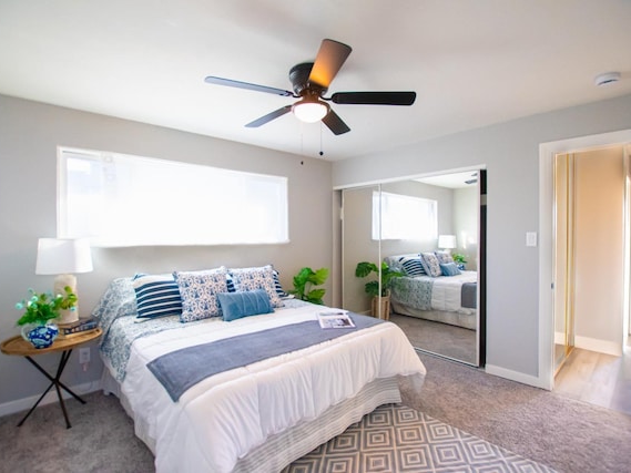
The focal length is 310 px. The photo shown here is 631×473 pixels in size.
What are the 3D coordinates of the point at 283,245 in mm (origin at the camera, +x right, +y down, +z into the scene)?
(-419, 116, 4093)

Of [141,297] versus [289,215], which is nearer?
[141,297]

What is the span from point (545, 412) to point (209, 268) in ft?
10.7

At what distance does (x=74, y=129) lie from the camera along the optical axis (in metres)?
2.69

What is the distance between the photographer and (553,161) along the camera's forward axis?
2682 millimetres

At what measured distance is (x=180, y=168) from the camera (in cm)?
330

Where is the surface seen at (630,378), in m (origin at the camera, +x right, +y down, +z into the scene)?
(2.92, 1.32, 2.84)

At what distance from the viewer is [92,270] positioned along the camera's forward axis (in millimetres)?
2706

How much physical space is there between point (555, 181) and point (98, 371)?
4.36 metres

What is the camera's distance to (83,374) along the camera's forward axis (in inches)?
107

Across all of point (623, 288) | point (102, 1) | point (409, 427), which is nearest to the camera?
point (102, 1)

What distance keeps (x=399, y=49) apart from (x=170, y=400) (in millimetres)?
2273

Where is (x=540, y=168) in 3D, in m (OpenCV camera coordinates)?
(1.98, -0.60, 2.71)

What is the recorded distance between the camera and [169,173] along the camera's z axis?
3233 mm

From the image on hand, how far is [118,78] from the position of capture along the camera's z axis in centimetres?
216

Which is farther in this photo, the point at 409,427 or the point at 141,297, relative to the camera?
the point at 141,297

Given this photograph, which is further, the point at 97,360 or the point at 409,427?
the point at 97,360

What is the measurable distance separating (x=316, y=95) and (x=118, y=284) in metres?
2.32

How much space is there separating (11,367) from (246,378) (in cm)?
218

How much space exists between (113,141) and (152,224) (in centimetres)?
82

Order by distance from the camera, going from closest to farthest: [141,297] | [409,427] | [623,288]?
[409,427], [141,297], [623,288]

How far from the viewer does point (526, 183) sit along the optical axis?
280 cm

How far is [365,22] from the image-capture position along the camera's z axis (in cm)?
157
